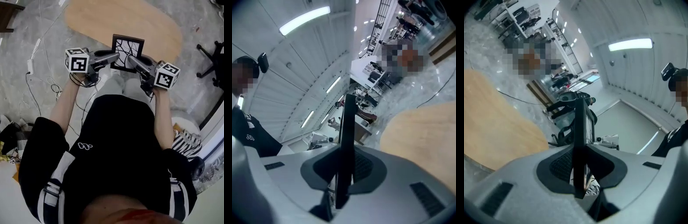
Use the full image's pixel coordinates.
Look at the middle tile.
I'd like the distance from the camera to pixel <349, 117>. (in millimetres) 98
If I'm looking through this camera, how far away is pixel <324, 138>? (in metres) 0.236
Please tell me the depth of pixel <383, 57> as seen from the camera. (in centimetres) 281.5
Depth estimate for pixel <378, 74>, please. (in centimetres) 280.4
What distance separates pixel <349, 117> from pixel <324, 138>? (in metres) 0.184
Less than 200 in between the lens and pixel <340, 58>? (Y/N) Y.
